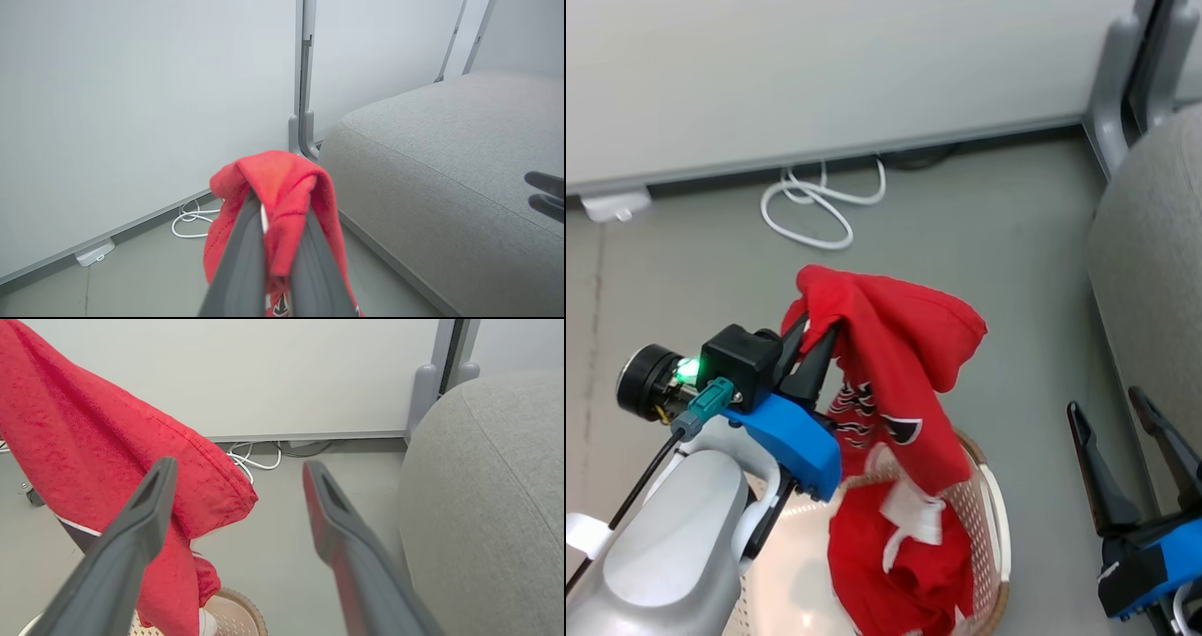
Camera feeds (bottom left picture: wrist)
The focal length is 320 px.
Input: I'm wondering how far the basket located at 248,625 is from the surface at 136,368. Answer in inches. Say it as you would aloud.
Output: twenty-four inches
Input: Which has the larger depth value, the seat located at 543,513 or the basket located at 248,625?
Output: the basket
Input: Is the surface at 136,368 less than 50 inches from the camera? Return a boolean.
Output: true
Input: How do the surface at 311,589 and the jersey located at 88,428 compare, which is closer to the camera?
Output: the jersey located at 88,428
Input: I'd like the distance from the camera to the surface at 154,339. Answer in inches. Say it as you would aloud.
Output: twenty-five inches
